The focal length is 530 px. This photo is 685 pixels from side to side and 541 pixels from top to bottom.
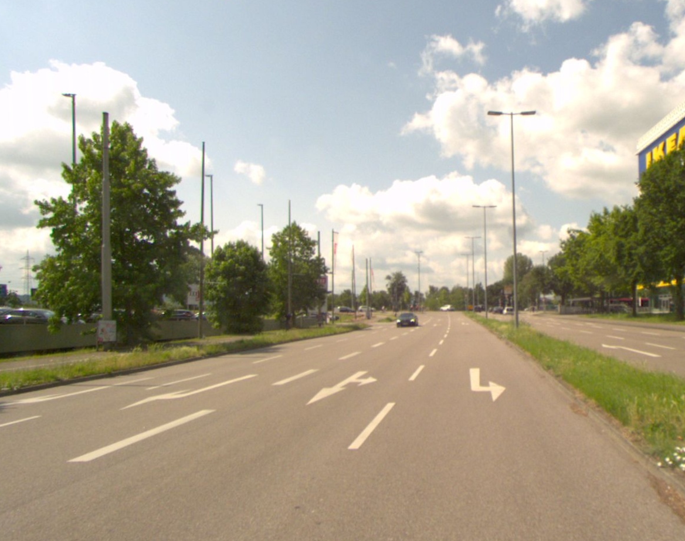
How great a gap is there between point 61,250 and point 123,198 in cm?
350

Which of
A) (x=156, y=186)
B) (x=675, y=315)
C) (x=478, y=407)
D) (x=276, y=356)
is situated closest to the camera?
(x=478, y=407)

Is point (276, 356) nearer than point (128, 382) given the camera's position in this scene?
No

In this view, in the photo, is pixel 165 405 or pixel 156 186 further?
pixel 156 186

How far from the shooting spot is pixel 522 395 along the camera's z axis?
9.43 meters

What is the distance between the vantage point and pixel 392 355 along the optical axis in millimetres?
19451

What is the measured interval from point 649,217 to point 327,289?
29316mm

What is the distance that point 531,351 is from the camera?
15475 millimetres

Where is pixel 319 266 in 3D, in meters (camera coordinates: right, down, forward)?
(-1.56, -0.21, 51.92)

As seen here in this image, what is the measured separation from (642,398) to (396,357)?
11.8m

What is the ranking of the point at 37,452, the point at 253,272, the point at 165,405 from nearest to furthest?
1. the point at 37,452
2. the point at 165,405
3. the point at 253,272

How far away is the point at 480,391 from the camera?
1030 centimetres

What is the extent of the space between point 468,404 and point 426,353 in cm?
1068

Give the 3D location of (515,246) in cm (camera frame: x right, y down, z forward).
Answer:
(939, -133, 2753)

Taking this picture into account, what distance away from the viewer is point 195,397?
39.2ft

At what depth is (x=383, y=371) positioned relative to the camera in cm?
1475

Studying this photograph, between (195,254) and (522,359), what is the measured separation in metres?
17.3

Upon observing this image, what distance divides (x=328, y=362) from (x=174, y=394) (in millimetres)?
6397

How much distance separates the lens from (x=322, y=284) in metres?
53.8

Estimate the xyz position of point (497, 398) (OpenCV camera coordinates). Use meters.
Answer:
(2.86, 2.34, 9.29)

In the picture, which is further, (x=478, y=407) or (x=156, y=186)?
(x=156, y=186)

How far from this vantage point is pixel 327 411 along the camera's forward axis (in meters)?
9.18

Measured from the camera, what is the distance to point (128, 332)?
28206 millimetres
